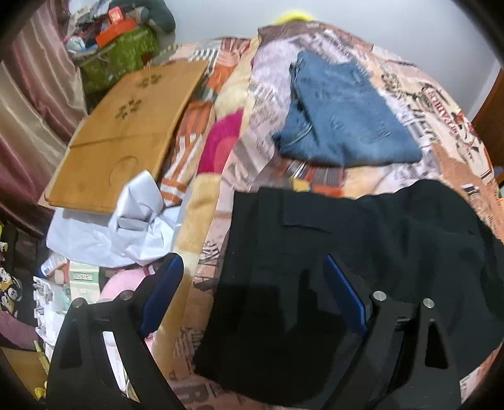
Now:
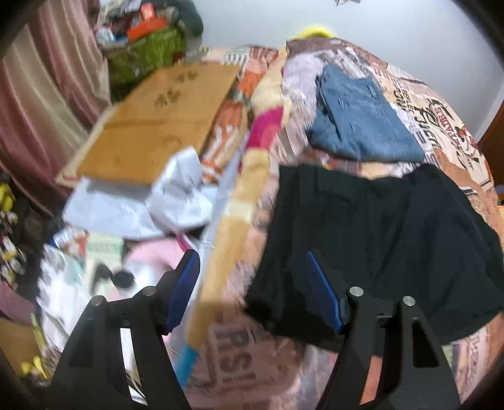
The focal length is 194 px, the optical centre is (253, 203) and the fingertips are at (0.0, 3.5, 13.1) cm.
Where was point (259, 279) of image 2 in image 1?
[210, 338]
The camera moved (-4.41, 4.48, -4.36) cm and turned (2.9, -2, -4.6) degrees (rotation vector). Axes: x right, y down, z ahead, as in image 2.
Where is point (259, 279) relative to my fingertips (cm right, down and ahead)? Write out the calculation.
Match in image 1: (210, 338)
Lens distortion: too large to triangulate
Depth by eye ≈ 15.2 cm
Right of the camera ≈ 0.5 cm
Down from the camera ≈ 6.3 cm
From the fingertips = (right, down, depth) - fingertips = (0.5, 6.3, 15.2) - (0.0, 3.5, 13.1) = (0.5, 2.8, 2.1) cm
Would the fingertips close on that exact spot? no
